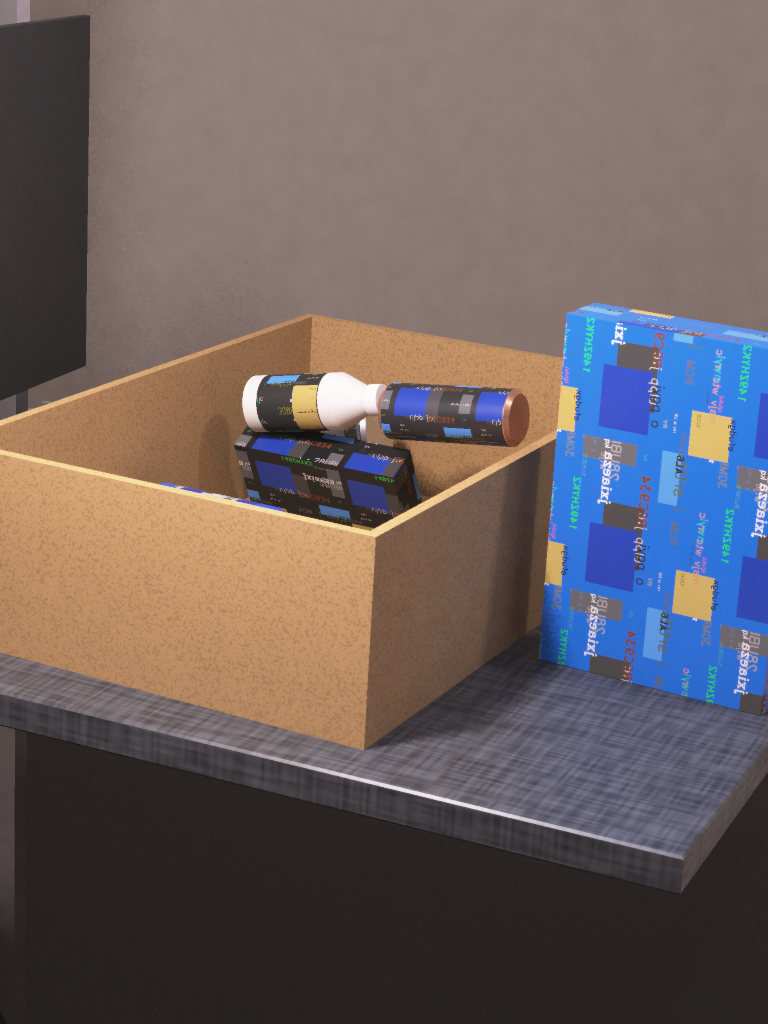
Operator: Does the bottle at pixel (308, 402) appear closer to the camera than point (302, 682) in this picture? (Y/N)
Robot: N.
Operator: I want to know how far the can at pixel (454, 414) is from the camera. [meters]
Robot: Roughly 2.00 m.
Operator: Say which is nearer to the lens: point (94, 309) or the box at pixel (328, 476).
Robot: The box at pixel (328, 476).
Operator: how far apart point (349, 480) and the bottle at pixel (308, 402)
[meters]
Robot: Roughly 0.08 m.
